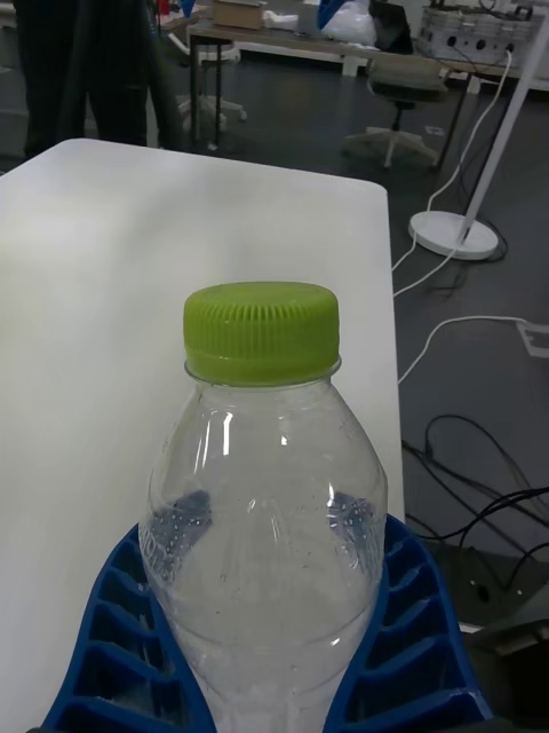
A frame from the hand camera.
Of the two, the spot at pixel 527,291 and the spot at pixel 328,214, which is closest to the camera?
The spot at pixel 328,214.
Estimate, in the real 3D scene, the distance from the spot at pixel 345,102 to the spot at pixel 527,291.
About 3.35 metres.
What's the z-distance of the spot at pixel 494,25 from the camera?
About 2.12 metres.
In the actual world, the spot at pixel 428,80 is how far from the spot at pixel 328,214?
About 2.82 metres.
Could you estimate how far the spot at pixel 463,239 is from the camera?
About 2.19 metres.
From this vantage point, how far off is the spot at pixel 428,80?
About 2.84 metres.
Tell me the distance from the camera to the spot at pixel 456,126.
About 3.81 metres.
